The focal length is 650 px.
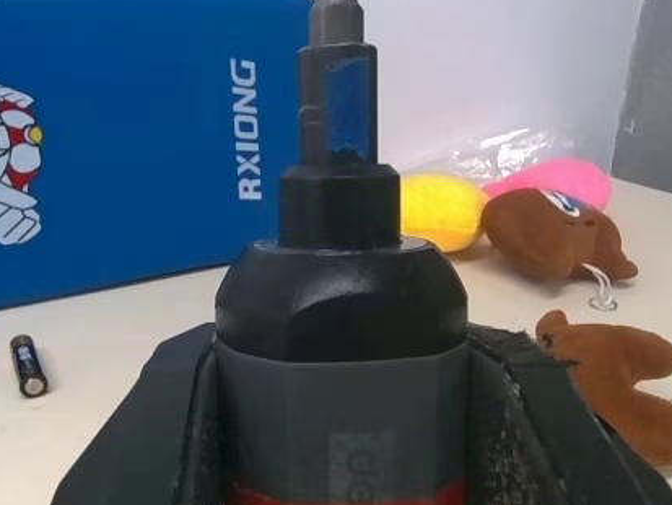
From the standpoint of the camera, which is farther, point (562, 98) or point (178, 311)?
point (562, 98)

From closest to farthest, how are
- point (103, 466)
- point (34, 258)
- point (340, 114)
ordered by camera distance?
point (103, 466), point (340, 114), point (34, 258)

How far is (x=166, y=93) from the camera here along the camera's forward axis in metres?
0.414

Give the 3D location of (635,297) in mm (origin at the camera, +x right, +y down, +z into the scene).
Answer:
(198, 30, 442)

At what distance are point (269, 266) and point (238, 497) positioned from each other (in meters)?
0.032

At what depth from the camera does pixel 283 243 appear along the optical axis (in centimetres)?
8.9

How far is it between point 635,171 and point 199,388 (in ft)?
2.899

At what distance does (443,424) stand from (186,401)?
33 mm

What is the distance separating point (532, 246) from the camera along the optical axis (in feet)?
1.460

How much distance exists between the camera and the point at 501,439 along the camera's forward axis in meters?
0.076

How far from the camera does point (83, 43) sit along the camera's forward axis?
1.251 feet

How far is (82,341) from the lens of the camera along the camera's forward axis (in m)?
0.367

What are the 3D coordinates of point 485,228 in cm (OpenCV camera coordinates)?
(10.7, -1.7, 47.6)

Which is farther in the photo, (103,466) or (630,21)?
(630,21)

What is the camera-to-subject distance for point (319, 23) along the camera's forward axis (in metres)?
0.086

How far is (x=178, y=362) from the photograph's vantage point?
8.3 centimetres

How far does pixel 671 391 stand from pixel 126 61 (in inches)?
14.24

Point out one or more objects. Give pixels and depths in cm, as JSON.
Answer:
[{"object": "electric screwdriver", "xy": [340, 377], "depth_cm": 7.7}]
